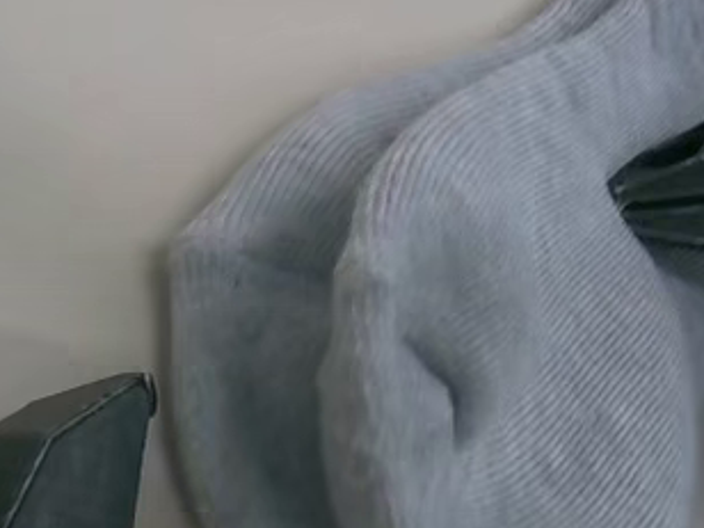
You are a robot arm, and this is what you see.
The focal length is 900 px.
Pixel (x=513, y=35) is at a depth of 14.9 cm.
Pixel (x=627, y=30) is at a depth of 15.2 cm.
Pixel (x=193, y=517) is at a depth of 9.9 cm.
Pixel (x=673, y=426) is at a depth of 12.7 cm.
